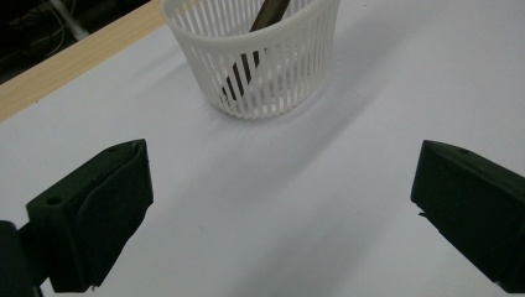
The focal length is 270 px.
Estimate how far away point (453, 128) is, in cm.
21.5
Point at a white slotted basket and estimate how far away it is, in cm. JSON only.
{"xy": [285, 51], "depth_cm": 17.4}
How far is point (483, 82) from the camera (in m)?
0.23
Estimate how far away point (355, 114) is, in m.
0.23
